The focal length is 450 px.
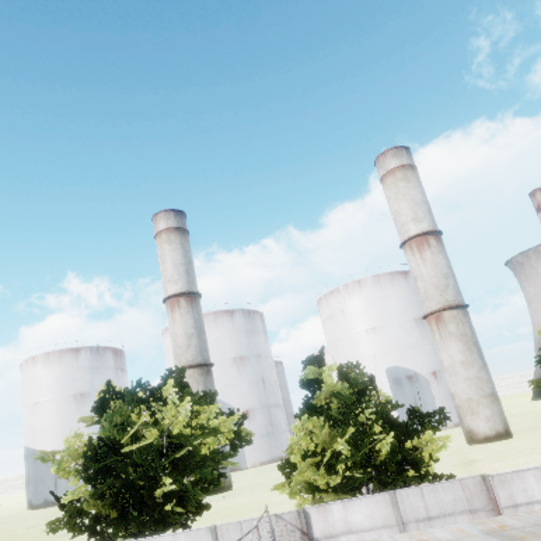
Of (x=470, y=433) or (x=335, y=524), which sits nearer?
(x=335, y=524)

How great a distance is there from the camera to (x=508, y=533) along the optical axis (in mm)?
10088

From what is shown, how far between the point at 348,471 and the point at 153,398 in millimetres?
8110

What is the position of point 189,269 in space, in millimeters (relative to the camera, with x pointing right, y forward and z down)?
(-12546, 67705, -38)

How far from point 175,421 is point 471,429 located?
161 ft

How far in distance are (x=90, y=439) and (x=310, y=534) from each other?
9.77 meters

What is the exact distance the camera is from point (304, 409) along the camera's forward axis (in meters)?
17.2

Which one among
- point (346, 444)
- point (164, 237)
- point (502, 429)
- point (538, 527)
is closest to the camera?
point (538, 527)

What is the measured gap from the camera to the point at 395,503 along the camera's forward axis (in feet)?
45.6

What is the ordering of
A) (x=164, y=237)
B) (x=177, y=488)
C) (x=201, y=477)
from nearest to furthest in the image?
(x=177, y=488) < (x=201, y=477) < (x=164, y=237)

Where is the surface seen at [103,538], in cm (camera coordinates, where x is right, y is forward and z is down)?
(-705, 1767, 1123)

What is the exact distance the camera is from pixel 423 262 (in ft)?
207

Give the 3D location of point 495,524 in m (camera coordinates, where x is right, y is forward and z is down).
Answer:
(5.53, 11.20, 6.33)

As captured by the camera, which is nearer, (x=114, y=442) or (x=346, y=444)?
(x=346, y=444)

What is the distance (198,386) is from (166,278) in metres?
17.0

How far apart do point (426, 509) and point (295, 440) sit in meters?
4.67

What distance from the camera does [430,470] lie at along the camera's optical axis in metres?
15.6

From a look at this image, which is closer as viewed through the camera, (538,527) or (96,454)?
(538,527)

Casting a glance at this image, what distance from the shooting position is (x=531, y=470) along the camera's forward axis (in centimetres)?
1378

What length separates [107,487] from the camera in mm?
15796

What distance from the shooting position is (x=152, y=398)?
63.3 ft

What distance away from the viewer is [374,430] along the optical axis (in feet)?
53.0

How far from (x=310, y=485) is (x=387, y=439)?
331cm
